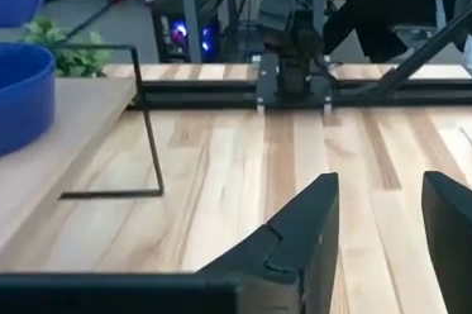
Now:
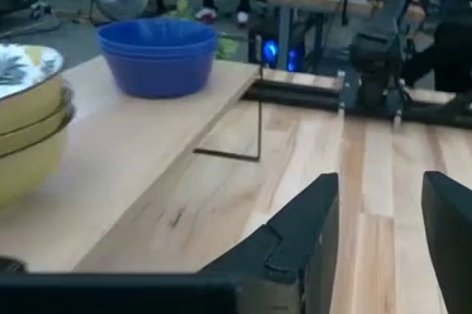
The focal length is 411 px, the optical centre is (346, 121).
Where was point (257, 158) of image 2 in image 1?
[159, 191]
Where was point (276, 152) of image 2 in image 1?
[184, 178]
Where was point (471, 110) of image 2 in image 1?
[408, 83]
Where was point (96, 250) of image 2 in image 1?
out of view
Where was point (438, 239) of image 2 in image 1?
on the gripper
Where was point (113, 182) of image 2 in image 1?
out of view
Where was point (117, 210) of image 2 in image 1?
out of view
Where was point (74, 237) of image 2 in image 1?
out of view
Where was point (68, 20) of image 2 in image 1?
out of view
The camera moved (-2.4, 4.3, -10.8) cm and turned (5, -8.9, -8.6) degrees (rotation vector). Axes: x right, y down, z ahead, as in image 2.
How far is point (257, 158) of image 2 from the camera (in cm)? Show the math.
In image 1: (159, 191)
Lens distortion: small
With the camera's turn undone = (159, 191) rotated by (-5, 8.9, 8.6) degrees = (219, 200)
Shift in y = 200 − 158 = 42 px
Pixels from centre = 200 − 121 = 79 px
Depth = (focal length × move down − pixels from centre × move ahead) / shift = (411 × 4.3 − 79 × (-10.8)) / 42 = (1767.3 − (-853.2)) / 42 = 2620.5 / 42 = 62.4 cm
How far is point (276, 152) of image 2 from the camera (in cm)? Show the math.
In image 1: (184, 178)
Lens distortion: small
With the camera's turn undone = (184, 178) rotated by (-5, 8.9, 8.6) degrees = (243, 192)
Shift in y = 192 − 152 = 40 px
Pixels from centre = 192 − 121 = 71 px
Depth = (focal length × move down − pixels from centre × move ahead) / shift = (411 × 4.3 − 71 × (-10.8)) / 40 = (1767.3 − (-766.8)) / 40 = 2534.1 / 40 = 63.4 cm
